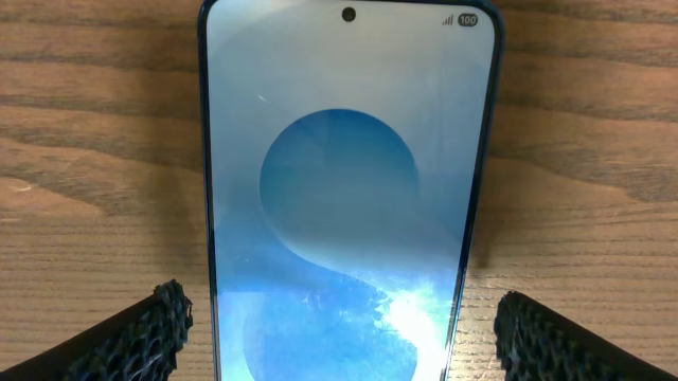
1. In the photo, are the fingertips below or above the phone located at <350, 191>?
The fingertips appear below the phone located at <350, 191> in the photo.
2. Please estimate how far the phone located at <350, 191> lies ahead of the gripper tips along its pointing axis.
The phone located at <350, 191> is 0.013 m ahead.
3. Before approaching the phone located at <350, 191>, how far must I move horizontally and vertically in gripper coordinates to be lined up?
You'd move 0.003 m right and 0.031 m up.
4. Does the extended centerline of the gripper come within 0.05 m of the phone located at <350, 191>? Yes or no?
Yes
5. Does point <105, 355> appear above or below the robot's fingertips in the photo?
Point <105, 355> appears below the robot's fingertips in the photo.
